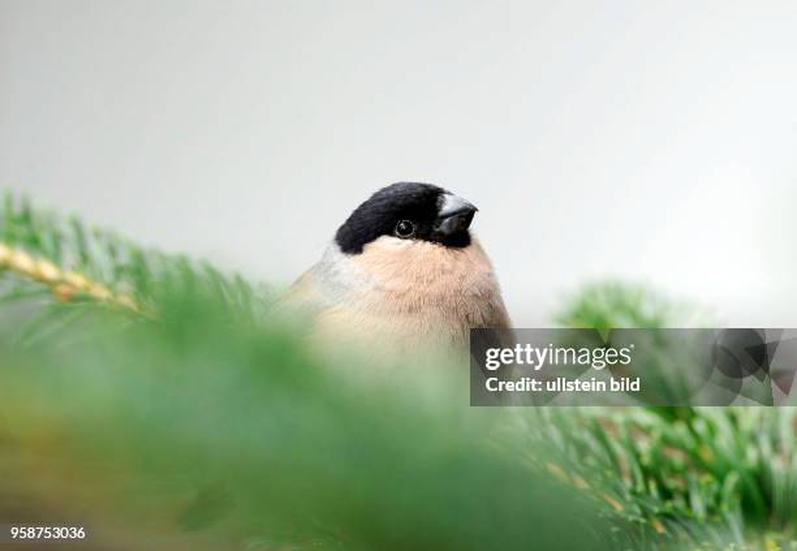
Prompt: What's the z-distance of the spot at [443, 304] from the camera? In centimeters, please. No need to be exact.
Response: 31

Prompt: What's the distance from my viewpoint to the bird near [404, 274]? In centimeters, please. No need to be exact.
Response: 33

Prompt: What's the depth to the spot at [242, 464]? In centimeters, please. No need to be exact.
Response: 17

